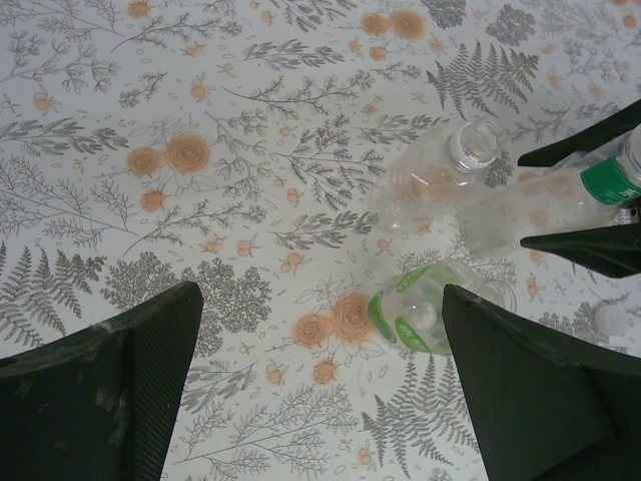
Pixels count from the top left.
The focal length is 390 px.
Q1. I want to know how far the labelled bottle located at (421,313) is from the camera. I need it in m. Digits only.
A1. 0.271

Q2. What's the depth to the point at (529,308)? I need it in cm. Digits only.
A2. 40.6

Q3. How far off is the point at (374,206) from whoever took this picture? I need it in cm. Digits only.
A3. 39.7

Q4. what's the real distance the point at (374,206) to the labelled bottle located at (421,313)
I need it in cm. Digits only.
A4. 15.3

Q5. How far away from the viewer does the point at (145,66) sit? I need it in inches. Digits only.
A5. 15.1

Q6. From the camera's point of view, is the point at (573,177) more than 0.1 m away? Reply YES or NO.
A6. YES

